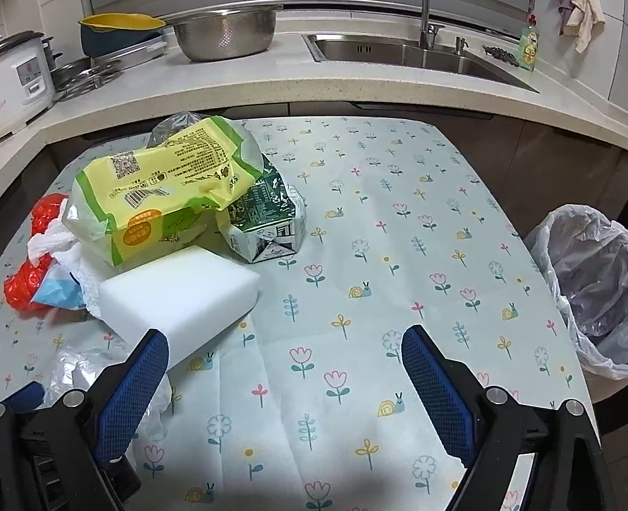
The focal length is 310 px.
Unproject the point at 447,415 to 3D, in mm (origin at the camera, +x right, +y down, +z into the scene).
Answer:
(40, 46, 77)

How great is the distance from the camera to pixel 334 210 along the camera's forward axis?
0.320m

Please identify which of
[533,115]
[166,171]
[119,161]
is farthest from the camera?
[533,115]

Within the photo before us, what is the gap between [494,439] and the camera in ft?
0.191

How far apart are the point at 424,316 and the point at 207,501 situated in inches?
8.09

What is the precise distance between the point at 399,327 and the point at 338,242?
0.100m

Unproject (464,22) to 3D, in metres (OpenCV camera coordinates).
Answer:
(0.589, -0.857, 0.834)

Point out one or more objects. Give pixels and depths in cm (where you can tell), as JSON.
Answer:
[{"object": "white sponge block", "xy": [178, 300], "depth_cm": 17.7}, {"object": "counter", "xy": [285, 75], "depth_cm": 45.9}, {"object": "sink", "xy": [411, 54], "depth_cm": 81.2}, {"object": "yellow-green wrapper", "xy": [163, 196], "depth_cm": 20.2}, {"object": "red plastic bag", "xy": [27, 282], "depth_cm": 20.3}, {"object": "rice cooker", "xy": [6, 85]}]

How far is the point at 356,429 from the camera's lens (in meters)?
0.179

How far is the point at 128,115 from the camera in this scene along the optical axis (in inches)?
17.23

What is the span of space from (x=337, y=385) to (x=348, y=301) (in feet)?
0.229

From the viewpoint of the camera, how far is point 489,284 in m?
0.255

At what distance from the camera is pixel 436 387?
8.6 cm

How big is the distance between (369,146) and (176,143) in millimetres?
271

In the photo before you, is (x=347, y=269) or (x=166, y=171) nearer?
(x=166, y=171)

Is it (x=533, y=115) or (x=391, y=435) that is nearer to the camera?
(x=391, y=435)

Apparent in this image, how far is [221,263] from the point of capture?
230 mm
